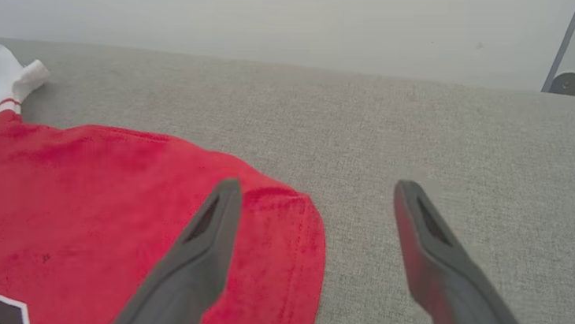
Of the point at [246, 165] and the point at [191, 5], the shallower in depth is the point at [246, 165].
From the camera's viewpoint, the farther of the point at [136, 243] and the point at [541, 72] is the point at [541, 72].
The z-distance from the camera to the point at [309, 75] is 38 centimetres.
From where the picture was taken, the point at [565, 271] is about 22 centimetres away.
